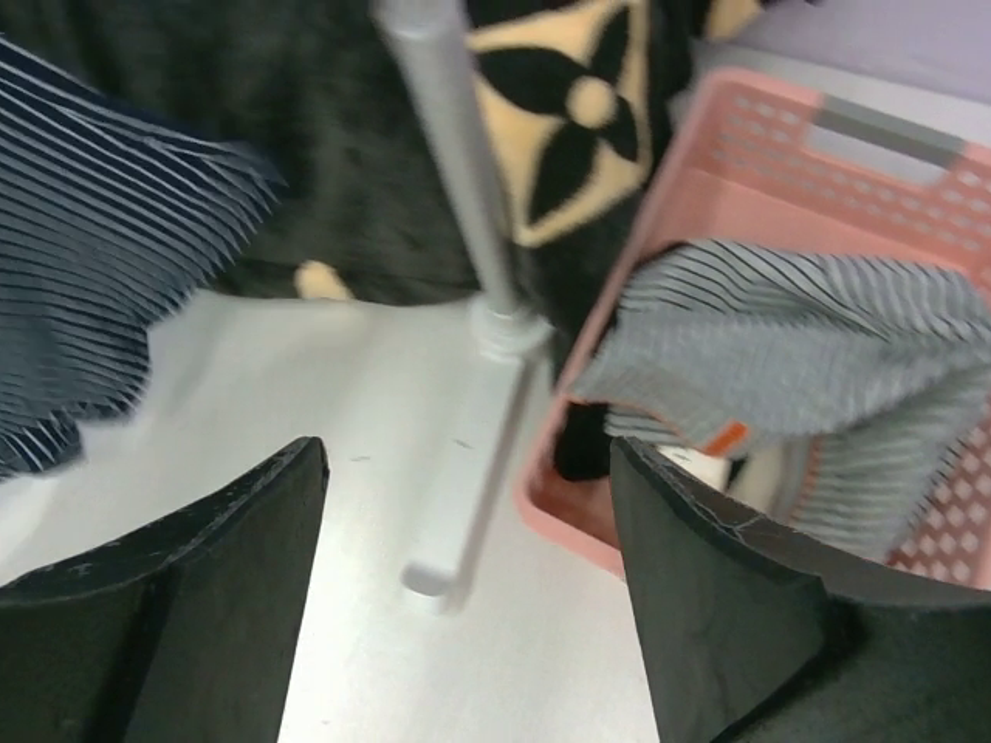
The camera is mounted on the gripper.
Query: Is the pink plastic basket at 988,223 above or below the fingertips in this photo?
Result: above
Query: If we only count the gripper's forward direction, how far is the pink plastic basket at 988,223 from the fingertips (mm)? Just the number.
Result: 232
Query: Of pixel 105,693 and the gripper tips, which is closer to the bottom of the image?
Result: pixel 105,693
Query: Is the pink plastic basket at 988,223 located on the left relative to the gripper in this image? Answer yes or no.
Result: no
